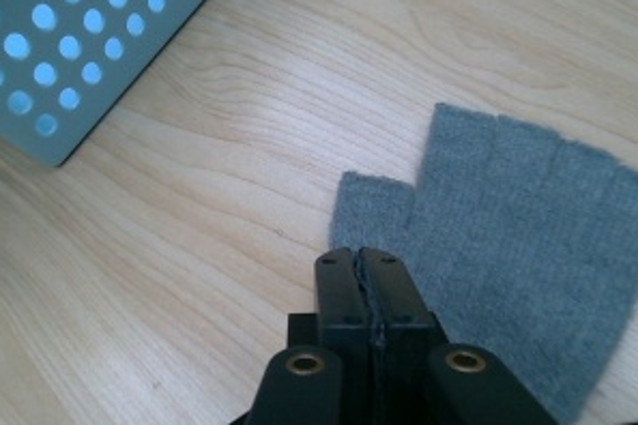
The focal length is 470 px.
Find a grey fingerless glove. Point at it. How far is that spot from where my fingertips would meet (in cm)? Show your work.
Where the fingertips would meet: pixel (351, 280), depth ≈ 11.2 cm
Grey fingerless glove: pixel (516, 254), depth ≈ 16.4 cm
Ahead = object depth - fingertip depth = 16.4 - 11.2 = 5.2 cm
Right of the fingertips ≈ 6.2 cm
Down from the fingertips ≈ -0.6 cm
Total distance = √(ahead² + right² + down²) = √(5.2² + 6.2² + (-0.6)²) = 8.1 cm
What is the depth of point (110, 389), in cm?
17.8
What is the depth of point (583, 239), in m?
0.164
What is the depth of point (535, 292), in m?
0.159
